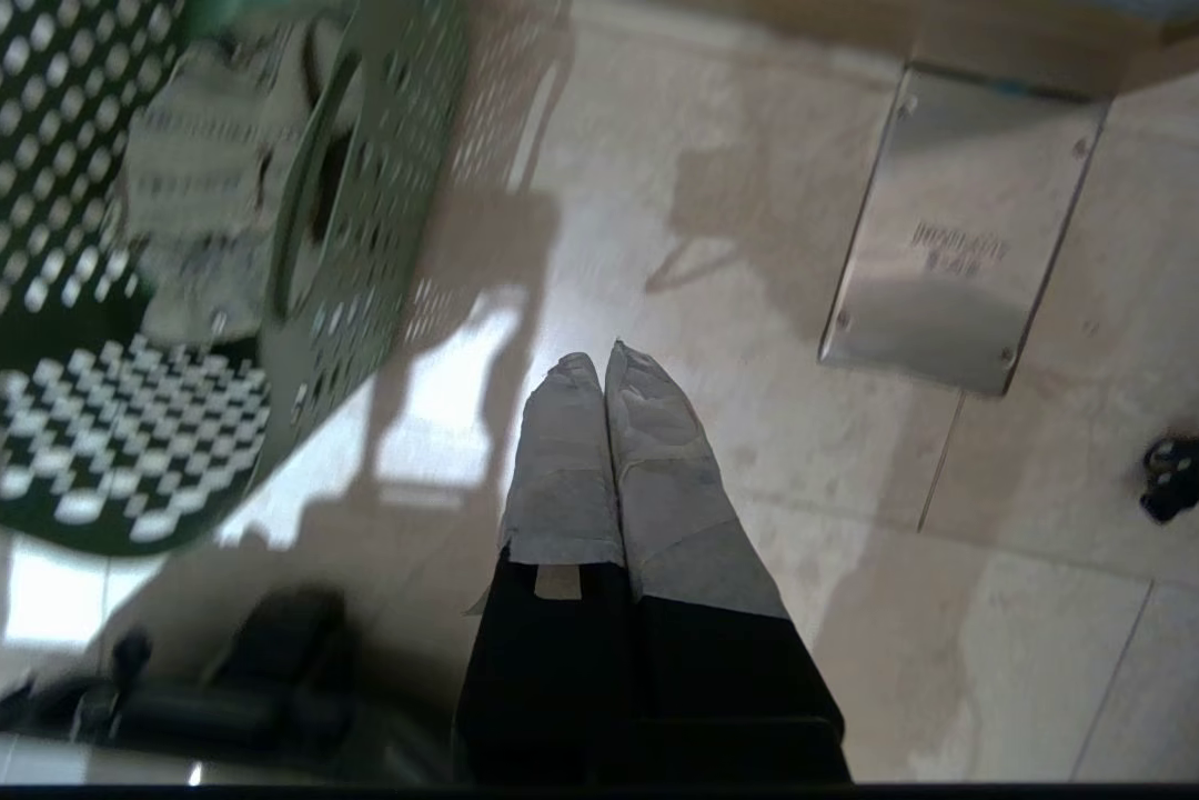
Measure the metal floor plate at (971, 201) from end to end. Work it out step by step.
Actual size ~ 22.7 cm
Edge pixels: (919, 375), (1005, 90)
Size in pixels = sqrt((1005 - 919)**2 + (375 - 90)**2) = 298 px
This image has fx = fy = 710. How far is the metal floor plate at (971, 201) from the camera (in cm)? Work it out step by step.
Depth = focal length * actual size / size in pixels = 710 * 22.7 / 298 = 54.1 cm
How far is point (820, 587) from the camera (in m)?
0.62
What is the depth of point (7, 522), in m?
0.33
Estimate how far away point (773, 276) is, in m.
0.58
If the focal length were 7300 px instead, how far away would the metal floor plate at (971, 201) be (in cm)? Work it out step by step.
Depth = focal length * actual size / size in pixels = 7300 * 22.7 / 298 = 556.1 cm
